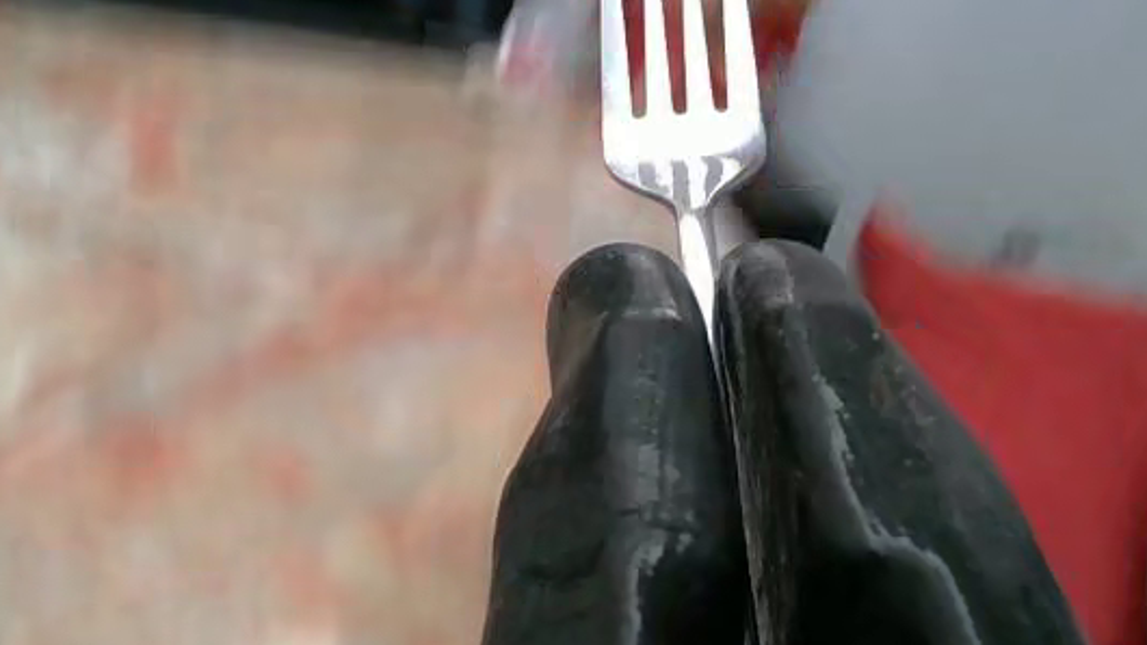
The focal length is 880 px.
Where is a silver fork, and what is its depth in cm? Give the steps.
Position in the image: (682, 159)
Edge pixels: (602, 131), (761, 115)
Span in pixels = √((761 − 602)² + (131 − 115)²) = 160 px
Real span ≈ 2.2 cm
Depth = focal length × real span / span in pixels = 880 × 2.2 / 160 = 12.1 cm
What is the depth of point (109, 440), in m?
0.315
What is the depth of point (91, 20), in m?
0.838
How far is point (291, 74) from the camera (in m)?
0.818
